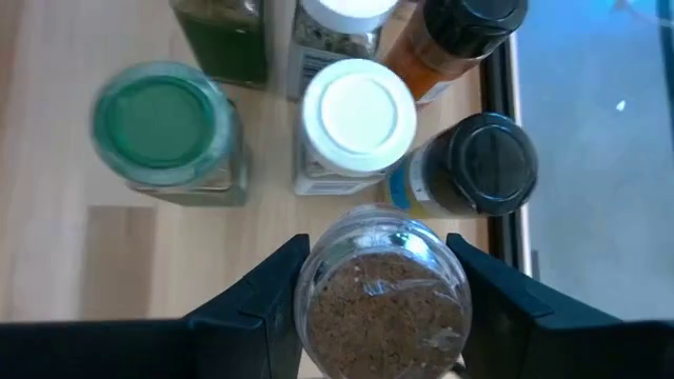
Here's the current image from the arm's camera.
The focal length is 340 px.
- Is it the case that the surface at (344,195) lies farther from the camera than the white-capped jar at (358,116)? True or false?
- true
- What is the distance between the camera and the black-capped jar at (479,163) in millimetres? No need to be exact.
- around 138 millimeters
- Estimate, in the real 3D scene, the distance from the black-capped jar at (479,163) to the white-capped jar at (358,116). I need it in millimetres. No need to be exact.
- around 53 millimeters
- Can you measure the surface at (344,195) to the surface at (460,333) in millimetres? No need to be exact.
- around 164 millimeters
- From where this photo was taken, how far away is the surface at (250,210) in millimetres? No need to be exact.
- around 219 millimeters
